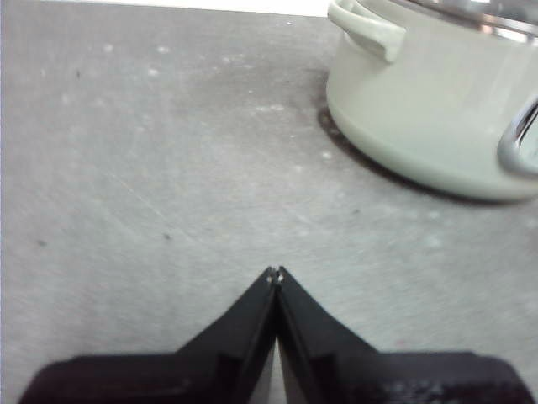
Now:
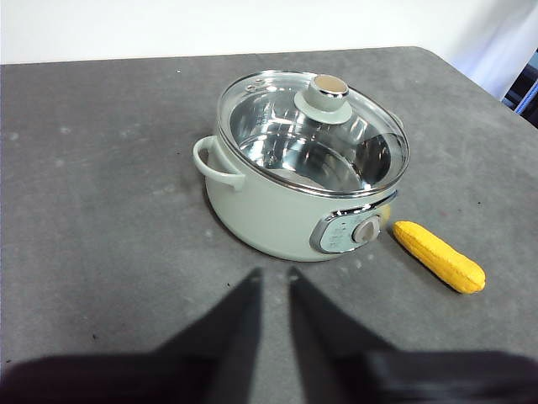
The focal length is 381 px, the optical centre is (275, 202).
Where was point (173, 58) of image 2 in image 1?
[283, 14]
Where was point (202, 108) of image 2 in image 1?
[314, 51]
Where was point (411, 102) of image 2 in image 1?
out of view
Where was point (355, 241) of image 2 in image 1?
out of view
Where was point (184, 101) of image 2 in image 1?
[294, 43]
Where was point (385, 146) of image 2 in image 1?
out of view
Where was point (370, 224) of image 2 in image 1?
out of view
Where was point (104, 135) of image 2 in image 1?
[205, 58]
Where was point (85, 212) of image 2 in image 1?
[174, 114]
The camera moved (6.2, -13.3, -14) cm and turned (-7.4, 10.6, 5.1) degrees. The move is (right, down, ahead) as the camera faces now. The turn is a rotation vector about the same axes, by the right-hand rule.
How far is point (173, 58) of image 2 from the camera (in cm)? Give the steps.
Same point in image 1: (283, 14)
Lens distortion: small
With the camera's turn undone = (283, 14) rotated by (7.4, -10.6, -5.1) degrees = (189, -53)
Shift in y = -53 - 58 = -111 px
Pixels from centre = -53 - 202 = -255 px
Depth = (focal length × move down - pixels from centre × move ahead) / shift = (381 × (-13.3) - (-255) × (-14)) / (-111) = (-5067.3 - 3570) / (-111) = -8637.3 / (-111) = 77.8 cm
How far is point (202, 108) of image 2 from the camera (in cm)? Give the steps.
Same point in image 1: (314, 51)
Lens distortion: small
With the camera's turn undone = (314, 51) rotated by (7.4, -10.6, -5.1) degrees = (227, -10)
Shift in y = -10 - 108 = -118 px
Pixels from centre = -10 - 202 = -212 px
Depth = (focal length × move down - pixels from centre × move ahead) / shift = (381 × (-13.3) - (-212) × (-14)) / (-118) = (-5067.3 - 2968) / (-118) = -8035.3 / (-118) = 68.1 cm
